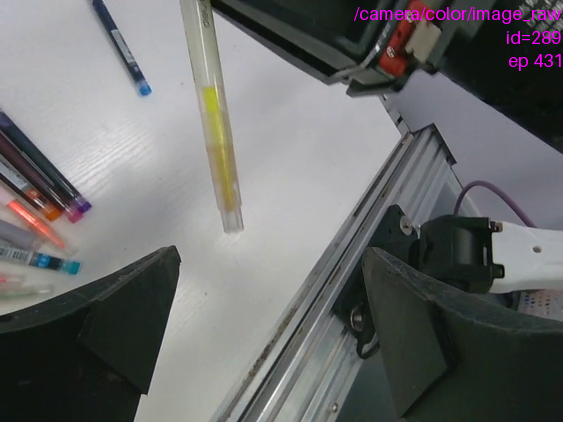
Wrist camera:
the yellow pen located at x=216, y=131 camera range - 117 mm
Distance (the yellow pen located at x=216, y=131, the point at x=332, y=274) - 322 mm
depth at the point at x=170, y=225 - 300 mm
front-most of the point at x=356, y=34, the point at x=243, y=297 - the point at x=356, y=34
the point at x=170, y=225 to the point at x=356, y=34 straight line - 244 mm
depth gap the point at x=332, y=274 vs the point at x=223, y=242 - 83 mm
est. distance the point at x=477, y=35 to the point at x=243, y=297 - 280 mm
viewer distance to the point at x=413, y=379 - 94 mm
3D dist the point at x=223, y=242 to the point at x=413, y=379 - 254 mm
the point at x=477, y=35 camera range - 110 mm
